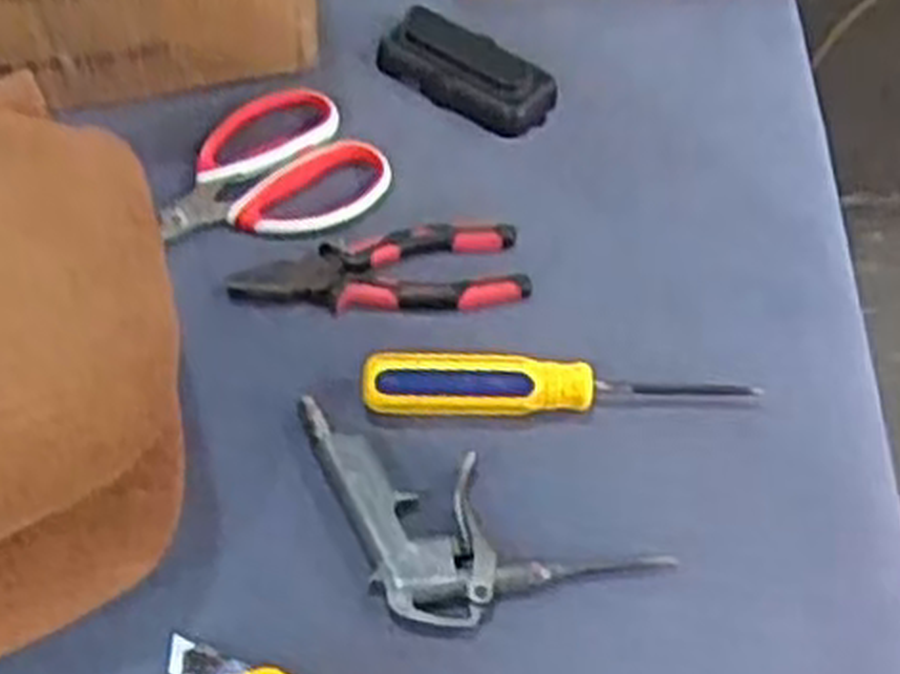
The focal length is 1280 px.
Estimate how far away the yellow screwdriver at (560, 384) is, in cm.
64.4
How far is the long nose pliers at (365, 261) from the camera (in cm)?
68.3
